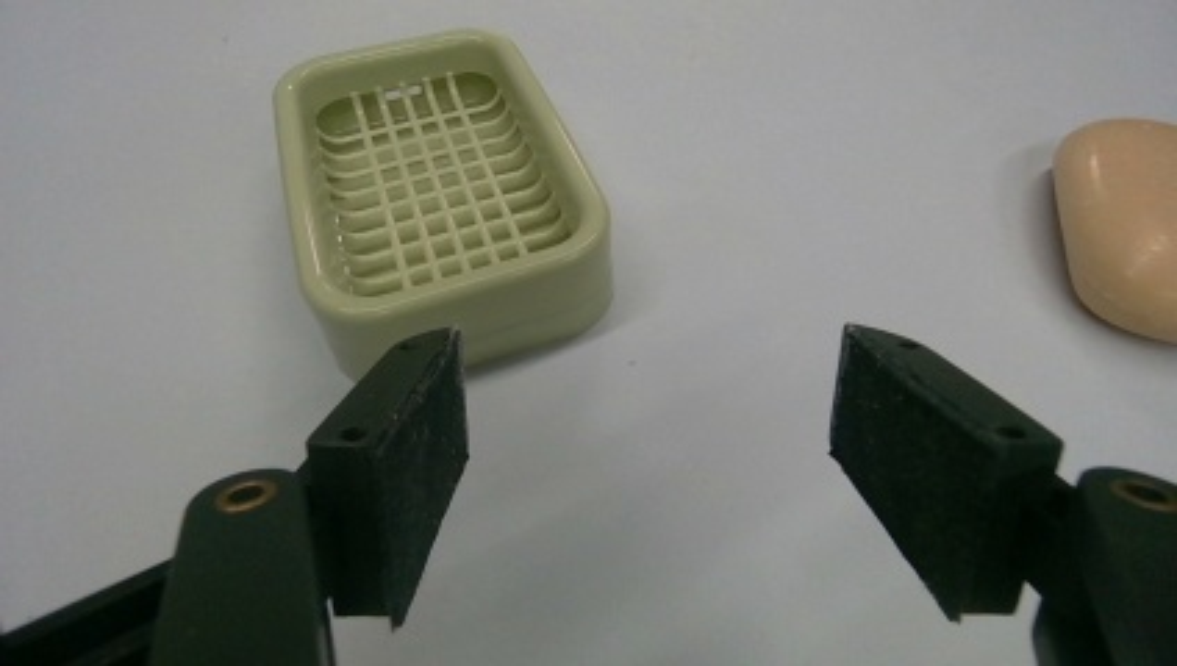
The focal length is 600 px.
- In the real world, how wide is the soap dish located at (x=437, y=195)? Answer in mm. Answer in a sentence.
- The soap dish located at (x=437, y=195) is approximately 82mm in width.
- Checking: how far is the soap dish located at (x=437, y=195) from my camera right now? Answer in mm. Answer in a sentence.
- Looking through the camera, the soap dish located at (x=437, y=195) is about 190mm away.
